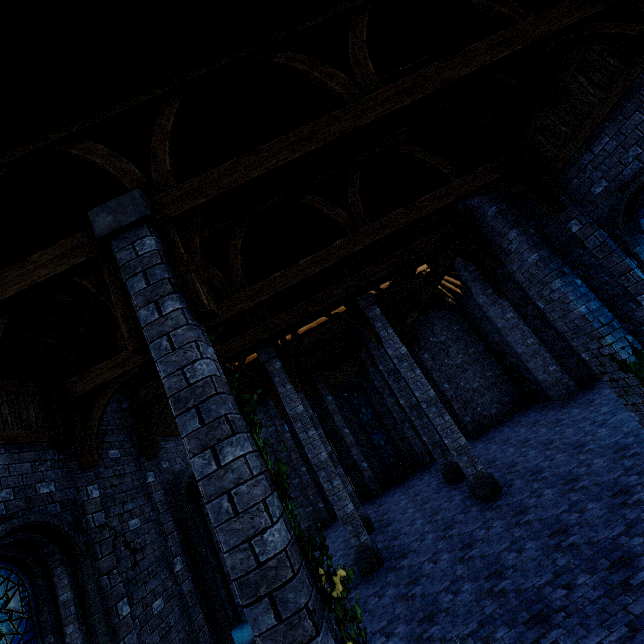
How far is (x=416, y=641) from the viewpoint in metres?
5.61

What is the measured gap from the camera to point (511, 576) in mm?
5852

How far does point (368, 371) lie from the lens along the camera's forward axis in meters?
18.5

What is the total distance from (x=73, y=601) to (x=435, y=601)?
6230 mm

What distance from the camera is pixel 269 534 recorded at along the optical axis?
8.48 feet

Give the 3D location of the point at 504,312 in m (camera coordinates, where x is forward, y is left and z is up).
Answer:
(15.67, -8.89, 0.47)

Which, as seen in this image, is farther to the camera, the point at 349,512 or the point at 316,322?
the point at 316,322

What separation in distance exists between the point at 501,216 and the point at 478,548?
7.83m

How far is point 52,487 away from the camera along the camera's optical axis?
17.4 feet

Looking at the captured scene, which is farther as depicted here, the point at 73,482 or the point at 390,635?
the point at 390,635

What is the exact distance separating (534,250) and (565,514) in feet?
19.1

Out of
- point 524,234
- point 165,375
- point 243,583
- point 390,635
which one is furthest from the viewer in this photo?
point 524,234

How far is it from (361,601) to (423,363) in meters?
12.7

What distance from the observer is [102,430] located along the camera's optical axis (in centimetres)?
701

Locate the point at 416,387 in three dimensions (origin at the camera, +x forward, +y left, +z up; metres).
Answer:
(10.48, -3.06, -2.15)

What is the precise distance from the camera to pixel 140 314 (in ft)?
10.8

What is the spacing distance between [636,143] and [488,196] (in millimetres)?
3167

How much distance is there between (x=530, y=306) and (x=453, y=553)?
1271cm

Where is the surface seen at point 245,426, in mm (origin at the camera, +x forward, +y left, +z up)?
(3180, 760, -1028)

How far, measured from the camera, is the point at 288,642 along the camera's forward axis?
7.73 feet

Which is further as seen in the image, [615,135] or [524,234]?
[524,234]

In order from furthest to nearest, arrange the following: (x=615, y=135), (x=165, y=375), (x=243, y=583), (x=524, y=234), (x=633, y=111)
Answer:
1. (x=524, y=234)
2. (x=615, y=135)
3. (x=633, y=111)
4. (x=165, y=375)
5. (x=243, y=583)

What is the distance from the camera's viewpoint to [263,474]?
9.66 ft
